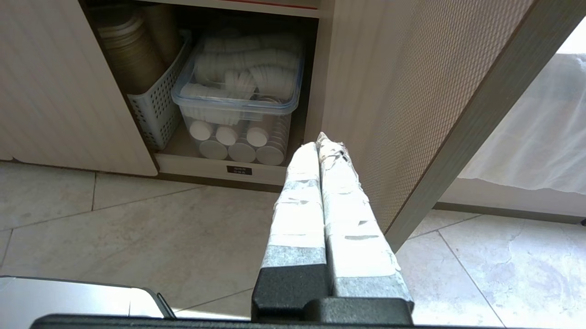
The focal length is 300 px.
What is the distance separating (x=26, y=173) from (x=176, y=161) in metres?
0.475

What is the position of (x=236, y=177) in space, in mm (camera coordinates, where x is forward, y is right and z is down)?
(827, -168, 35)

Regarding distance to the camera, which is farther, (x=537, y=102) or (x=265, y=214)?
(x=265, y=214)

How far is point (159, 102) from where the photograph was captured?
0.770 m

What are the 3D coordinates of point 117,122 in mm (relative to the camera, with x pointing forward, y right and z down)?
(674, -413, -100)

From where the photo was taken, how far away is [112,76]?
578 mm

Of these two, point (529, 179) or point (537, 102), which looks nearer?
point (537, 102)

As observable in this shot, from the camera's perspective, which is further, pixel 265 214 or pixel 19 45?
pixel 265 214

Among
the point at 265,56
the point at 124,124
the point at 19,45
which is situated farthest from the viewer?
the point at 265,56

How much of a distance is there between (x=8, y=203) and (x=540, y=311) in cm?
141.5

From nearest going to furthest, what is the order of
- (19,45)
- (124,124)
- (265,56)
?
(19,45)
(124,124)
(265,56)

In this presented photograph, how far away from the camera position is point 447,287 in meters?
0.733

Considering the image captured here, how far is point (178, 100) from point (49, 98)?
0.894ft

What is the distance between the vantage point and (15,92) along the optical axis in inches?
24.73

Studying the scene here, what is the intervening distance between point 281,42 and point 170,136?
17.12 inches

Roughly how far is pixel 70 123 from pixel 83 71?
18.7cm

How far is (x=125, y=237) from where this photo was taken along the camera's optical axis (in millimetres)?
759

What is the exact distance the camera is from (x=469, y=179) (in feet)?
2.444

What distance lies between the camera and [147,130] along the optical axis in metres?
0.790

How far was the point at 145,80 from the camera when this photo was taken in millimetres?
731

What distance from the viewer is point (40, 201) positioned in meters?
0.807

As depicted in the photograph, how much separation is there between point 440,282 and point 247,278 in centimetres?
48.4

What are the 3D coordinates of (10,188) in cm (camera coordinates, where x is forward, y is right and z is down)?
(82.6, -81.5, 6.7)
